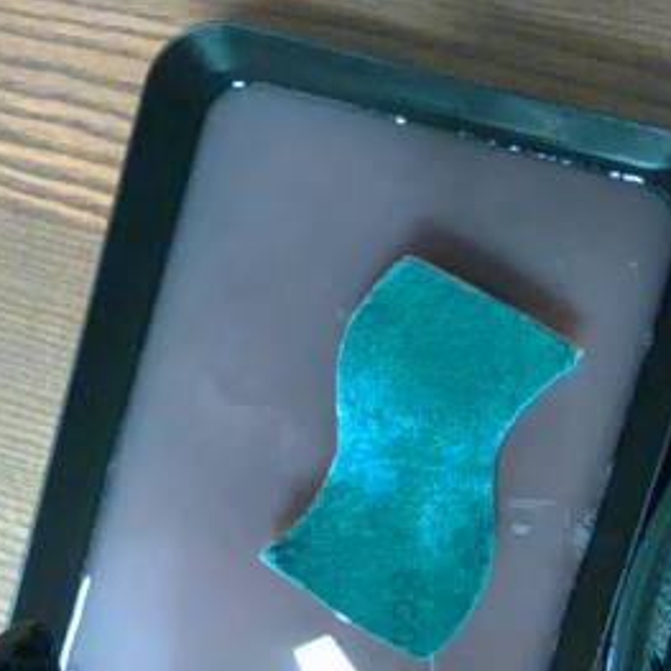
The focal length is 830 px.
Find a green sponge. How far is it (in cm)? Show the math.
Position in the image: (450, 361)
Endpoints: (350, 618), (481, 294)
Span in the image = sqrt((481 - 350)^2 + (618 - 294)^2) = 349 px
Actual span: about 11.4 cm
Depth = focal length * actual span / span in the image = 830 * 11.4 / 349 = 27.1 cm
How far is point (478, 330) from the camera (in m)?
0.266
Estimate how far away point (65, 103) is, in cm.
31.4
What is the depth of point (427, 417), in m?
0.269
